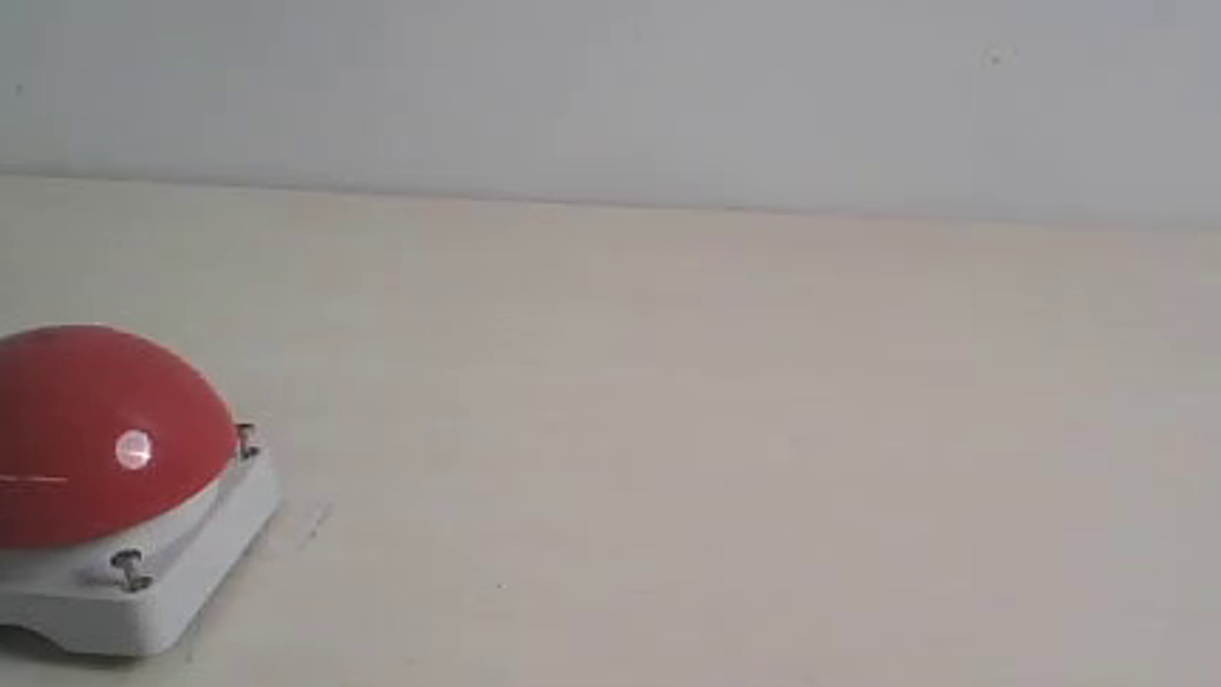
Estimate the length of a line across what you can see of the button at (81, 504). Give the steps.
Physical span ≈ 9.4 cm
Edge pixels: (68, 650), (98, 327)
Span in the image = √((98 - 68)² + (650 - 327)²) = 324 px
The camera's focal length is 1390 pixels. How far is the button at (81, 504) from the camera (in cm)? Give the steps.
Depth = focal length · physical span / span in the image = 1390 · 9.4 / 324 = 40.3 cm
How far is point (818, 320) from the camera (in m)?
0.595
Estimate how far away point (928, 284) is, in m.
0.631
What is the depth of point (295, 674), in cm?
39.6
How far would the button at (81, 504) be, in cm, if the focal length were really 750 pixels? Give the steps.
Depth = focal length · physical span / span in the image = 750 · 9.4 / 324 = 21.8 cm
